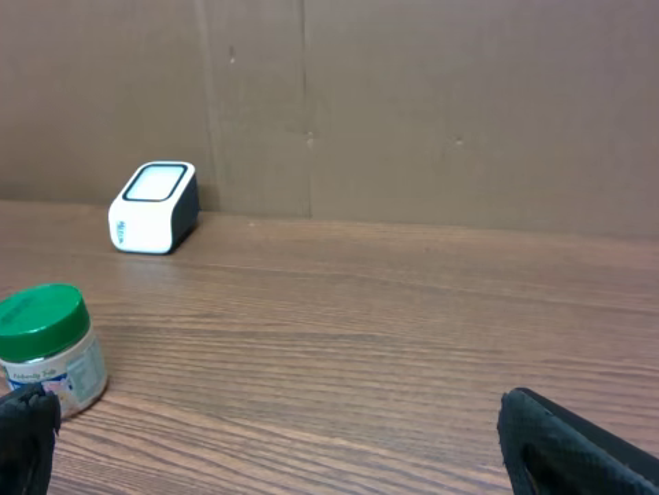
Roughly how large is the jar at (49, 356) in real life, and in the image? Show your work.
Physical size ≈ 9.8 cm
Opposite edges: (25, 291), (70, 413)
Size in pixels = √((70 − 25)² + (413 − 291)²) = 130 px
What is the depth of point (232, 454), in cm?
29.9
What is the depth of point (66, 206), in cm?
76.2
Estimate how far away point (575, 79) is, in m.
0.486
